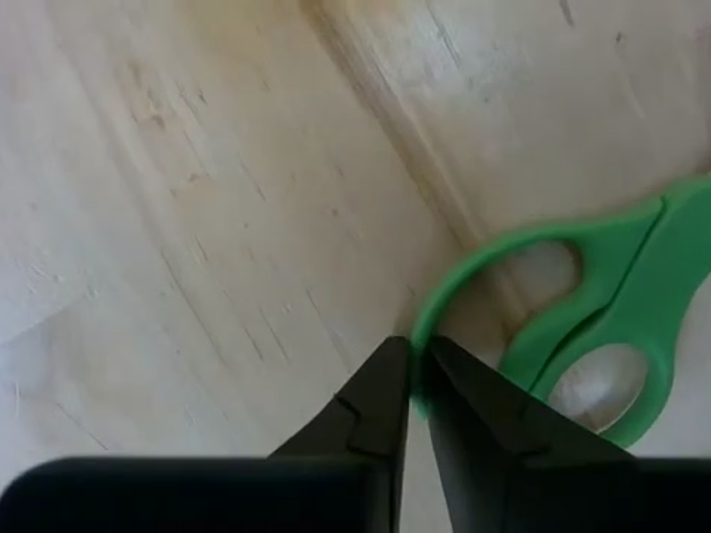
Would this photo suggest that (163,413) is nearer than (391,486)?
No

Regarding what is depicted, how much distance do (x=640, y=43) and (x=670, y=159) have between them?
0.02 metres

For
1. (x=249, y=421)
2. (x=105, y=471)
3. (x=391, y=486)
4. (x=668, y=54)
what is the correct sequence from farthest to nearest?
(x=249, y=421), (x=668, y=54), (x=391, y=486), (x=105, y=471)

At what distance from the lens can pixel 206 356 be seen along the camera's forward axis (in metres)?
0.10

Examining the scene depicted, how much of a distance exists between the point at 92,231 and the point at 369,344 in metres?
0.06

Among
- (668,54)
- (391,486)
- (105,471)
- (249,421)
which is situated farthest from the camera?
(249,421)

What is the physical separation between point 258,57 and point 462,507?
87 mm

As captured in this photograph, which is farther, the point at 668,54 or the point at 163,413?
the point at 163,413

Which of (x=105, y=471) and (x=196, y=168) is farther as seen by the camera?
(x=196, y=168)

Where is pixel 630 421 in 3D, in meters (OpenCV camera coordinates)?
(0.062, 0.035, 0.105)

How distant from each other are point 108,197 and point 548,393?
10.1 cm

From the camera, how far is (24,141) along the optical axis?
94mm

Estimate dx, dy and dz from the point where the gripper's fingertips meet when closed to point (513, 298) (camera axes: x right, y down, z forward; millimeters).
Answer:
(19, -13, -8)

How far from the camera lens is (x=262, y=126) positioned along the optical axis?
92mm

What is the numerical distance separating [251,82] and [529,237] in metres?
0.06

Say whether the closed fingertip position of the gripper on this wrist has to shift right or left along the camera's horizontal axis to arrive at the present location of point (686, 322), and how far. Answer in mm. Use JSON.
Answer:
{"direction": "right", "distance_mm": 56}

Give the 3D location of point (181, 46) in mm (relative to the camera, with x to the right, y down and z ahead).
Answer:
(-32, -40, 89)

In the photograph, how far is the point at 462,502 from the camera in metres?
0.08

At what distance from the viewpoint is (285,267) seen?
0.10 metres

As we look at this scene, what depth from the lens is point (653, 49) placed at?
3.38 inches

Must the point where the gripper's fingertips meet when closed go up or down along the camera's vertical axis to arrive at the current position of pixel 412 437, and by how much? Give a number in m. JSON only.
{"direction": "down", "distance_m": 0.018}

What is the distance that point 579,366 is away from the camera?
105 millimetres

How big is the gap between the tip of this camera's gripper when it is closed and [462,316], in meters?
0.01

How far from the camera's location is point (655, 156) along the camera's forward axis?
90 mm

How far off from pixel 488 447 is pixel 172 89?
8.2cm

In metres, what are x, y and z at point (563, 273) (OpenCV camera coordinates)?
(0.044, 0.001, 0.099)

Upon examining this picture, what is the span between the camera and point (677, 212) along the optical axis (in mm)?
91
